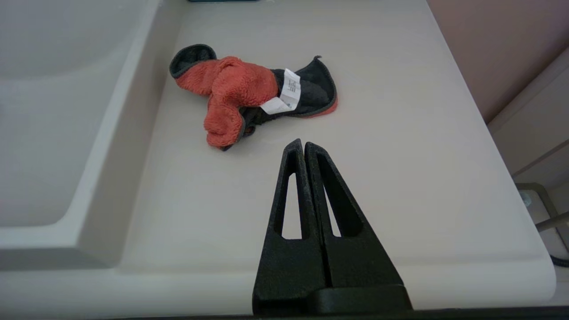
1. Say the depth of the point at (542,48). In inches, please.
21.1 inches
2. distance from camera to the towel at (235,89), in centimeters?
27.1 centimeters
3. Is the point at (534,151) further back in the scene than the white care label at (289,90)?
Yes
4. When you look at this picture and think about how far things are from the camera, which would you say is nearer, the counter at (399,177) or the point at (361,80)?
The counter at (399,177)
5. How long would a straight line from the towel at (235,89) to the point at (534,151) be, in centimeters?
70.5 centimeters
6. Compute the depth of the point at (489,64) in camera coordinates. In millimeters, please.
568 millimeters
